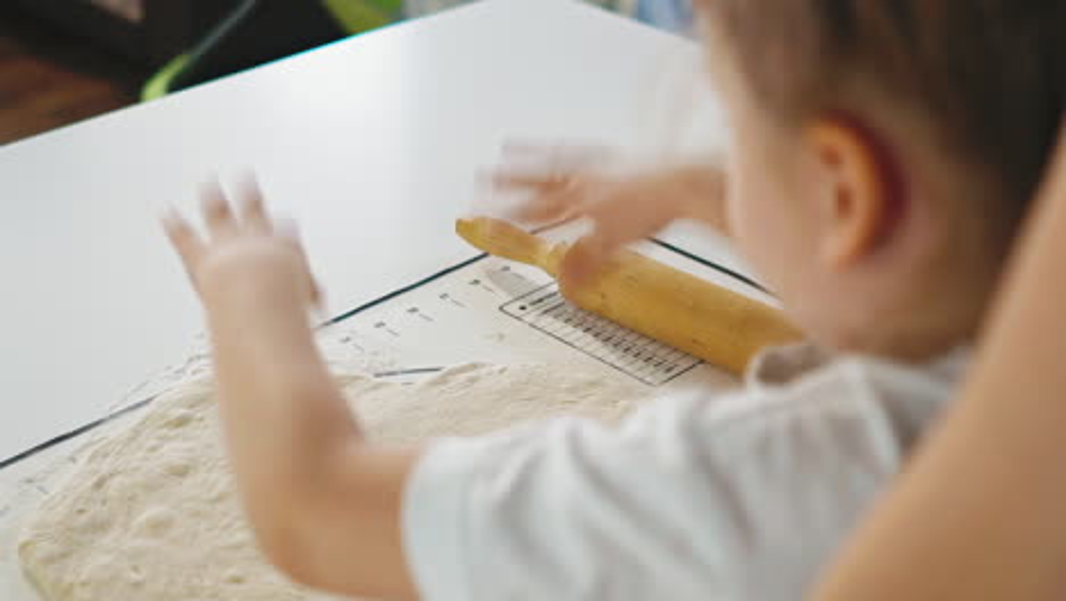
Q1. Does a 0.03 metres opening suffice to grasp the wooden rolling pin across its width? Format: JSON
A1. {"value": false}

Q2. I want to know how far the wooden rolling pin is from the camera. In m, please. Format: JSON
A2. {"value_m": 1.37}

